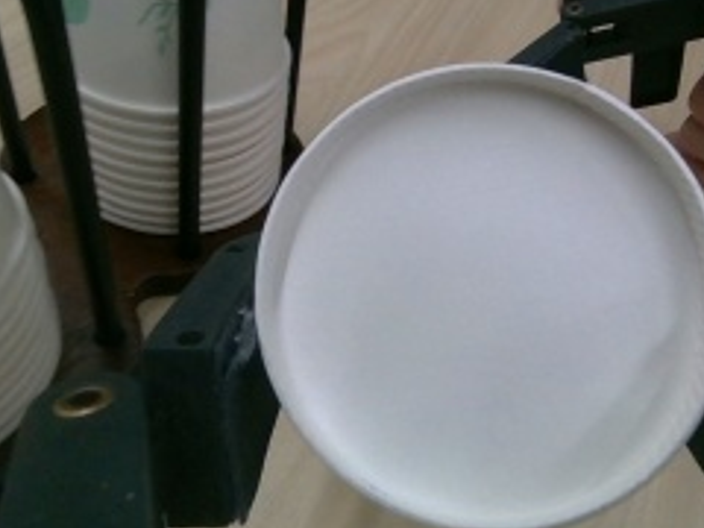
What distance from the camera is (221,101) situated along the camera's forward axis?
7.22 inches

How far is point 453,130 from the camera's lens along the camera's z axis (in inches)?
3.14

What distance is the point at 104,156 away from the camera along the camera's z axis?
0.193 metres

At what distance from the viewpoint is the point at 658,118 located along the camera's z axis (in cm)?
34.7

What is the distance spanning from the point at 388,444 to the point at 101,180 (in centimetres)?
15.5

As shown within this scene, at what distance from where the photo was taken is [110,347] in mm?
187

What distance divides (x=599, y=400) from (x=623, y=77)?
34.1cm

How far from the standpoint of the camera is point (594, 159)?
0.077 meters

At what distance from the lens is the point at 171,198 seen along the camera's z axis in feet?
0.661

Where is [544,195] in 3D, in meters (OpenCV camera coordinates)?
(0.024, -0.009, 0.078)

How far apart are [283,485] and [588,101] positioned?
140mm

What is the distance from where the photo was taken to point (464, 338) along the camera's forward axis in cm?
7.9

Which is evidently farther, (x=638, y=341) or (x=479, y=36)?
(x=479, y=36)

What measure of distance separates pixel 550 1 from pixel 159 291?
34.2 cm

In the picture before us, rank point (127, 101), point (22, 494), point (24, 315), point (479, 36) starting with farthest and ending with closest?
point (479, 36) > point (127, 101) > point (24, 315) > point (22, 494)

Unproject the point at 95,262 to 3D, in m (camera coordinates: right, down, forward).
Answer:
(-0.063, -0.001, 0.163)

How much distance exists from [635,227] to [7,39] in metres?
0.301

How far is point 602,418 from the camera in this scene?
0.075 meters

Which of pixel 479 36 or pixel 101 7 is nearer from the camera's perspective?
pixel 101 7

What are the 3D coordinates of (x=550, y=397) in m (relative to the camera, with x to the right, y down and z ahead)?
(0.024, 0.016, 0.076)

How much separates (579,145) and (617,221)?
11 millimetres

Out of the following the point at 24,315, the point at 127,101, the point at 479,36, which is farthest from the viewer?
the point at 479,36
